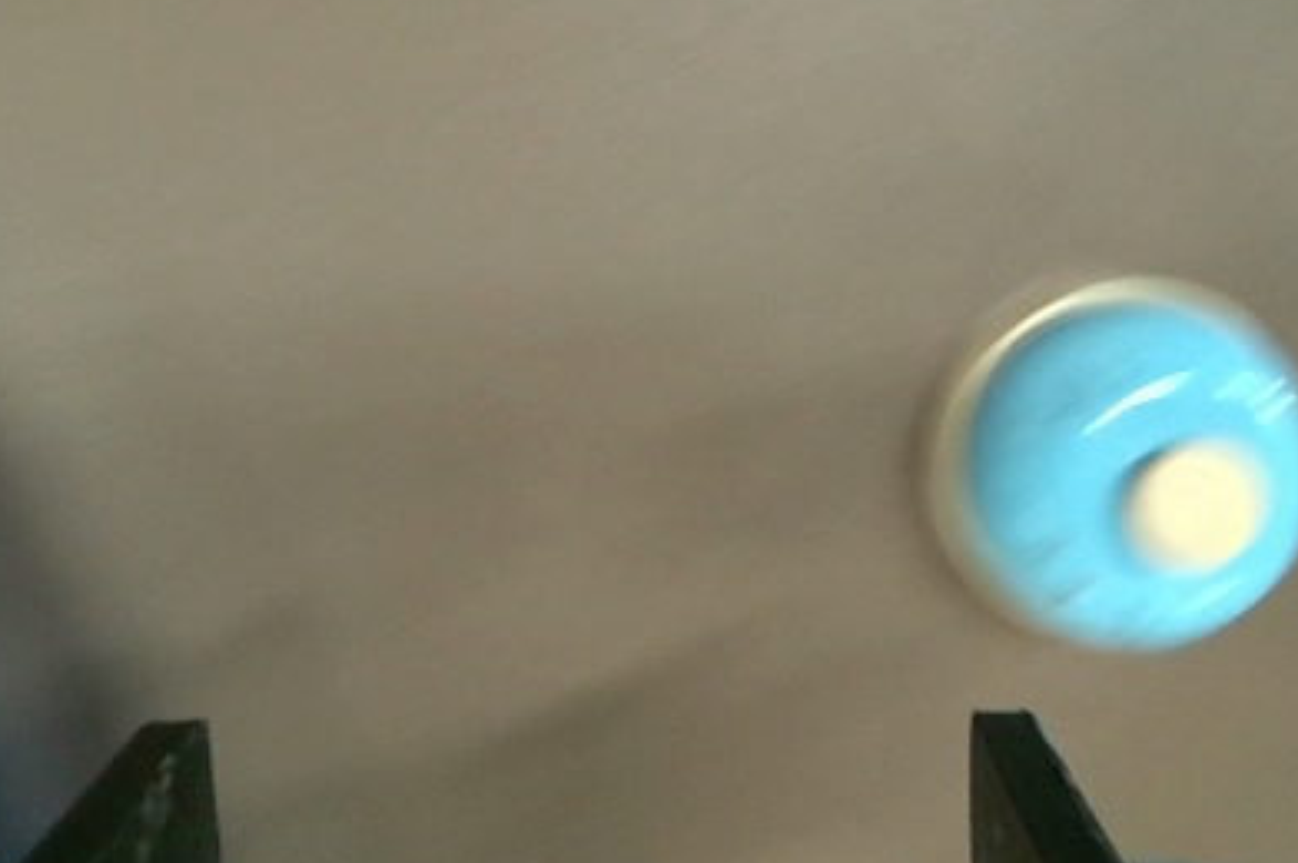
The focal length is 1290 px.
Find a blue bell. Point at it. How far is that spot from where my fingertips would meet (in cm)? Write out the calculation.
Where the fingertips would meet: at (593, 738), depth ~ 16.4 cm
Blue bell: at (1133, 459), depth ~ 20.4 cm
Ahead = object depth - fingertip depth = 20.4 - 16.4 = 4.0 cm
Right of the fingertips ~ 8.3 cm
Down from the fingertips ~ -3.0 cm
Straight-line distance = sqrt(ahead**2 + right**2 + down**2) = sqrt(4.0**2 + 8.3**2 + (-3.0)**2) = 9.7 cm
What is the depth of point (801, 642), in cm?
24.1
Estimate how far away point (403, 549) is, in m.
0.24
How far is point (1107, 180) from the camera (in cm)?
23.7
